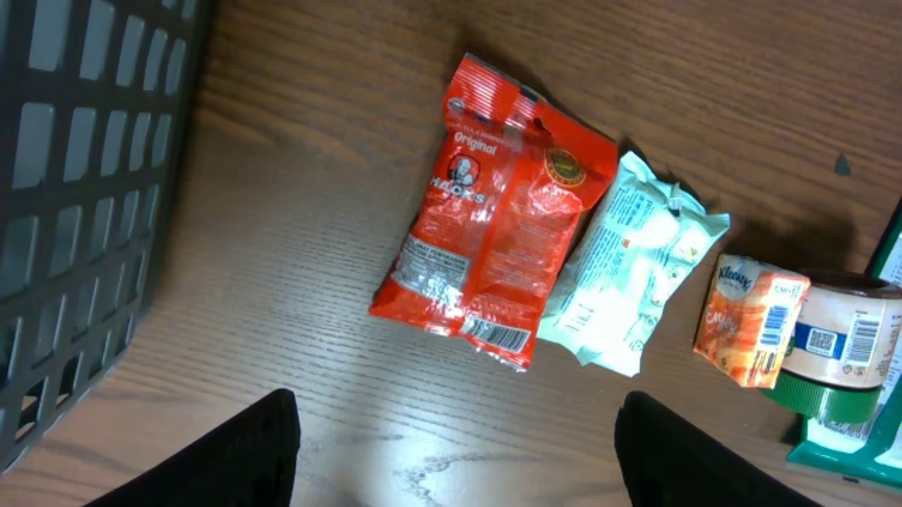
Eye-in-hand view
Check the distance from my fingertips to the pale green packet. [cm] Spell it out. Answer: Twenty-three centimetres.
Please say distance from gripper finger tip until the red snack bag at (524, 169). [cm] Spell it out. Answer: Nineteen centimetres.
